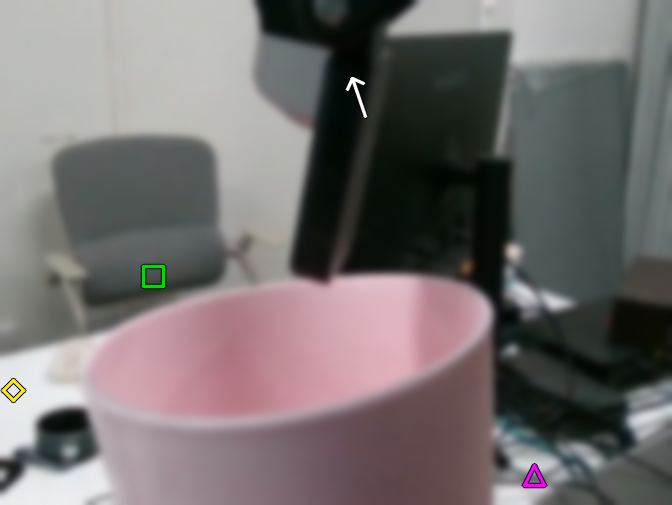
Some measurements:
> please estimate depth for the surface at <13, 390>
1048 millimetres.
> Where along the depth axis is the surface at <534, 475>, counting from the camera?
843 millimetres from the camera.
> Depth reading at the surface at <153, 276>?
Around 2129 millimetres.
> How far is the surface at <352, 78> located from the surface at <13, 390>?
About 1009 millimetres, straight-line.
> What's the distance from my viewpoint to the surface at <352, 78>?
It's 161 millimetres away.
